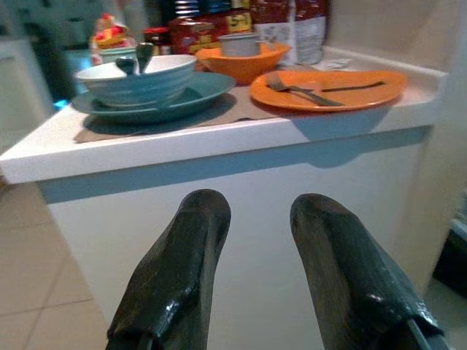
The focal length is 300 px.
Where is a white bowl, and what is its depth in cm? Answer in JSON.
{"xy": [164, 80], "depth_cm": 34.0}
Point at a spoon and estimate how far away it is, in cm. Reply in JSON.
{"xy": [144, 50], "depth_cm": 31.9}
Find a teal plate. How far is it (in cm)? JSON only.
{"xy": [206, 87], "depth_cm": 45.7}
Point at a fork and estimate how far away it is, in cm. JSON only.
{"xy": [274, 83], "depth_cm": 46.8}
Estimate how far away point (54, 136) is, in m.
0.356
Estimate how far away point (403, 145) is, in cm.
40.5
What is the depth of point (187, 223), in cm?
7.5
